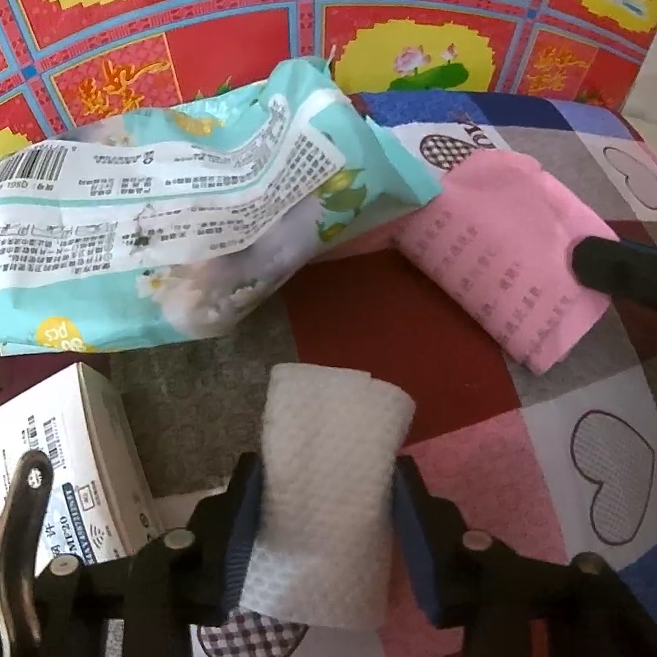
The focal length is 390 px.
patchwork cloth position in the image - (627, 439)
white carton pixel - (82, 423)
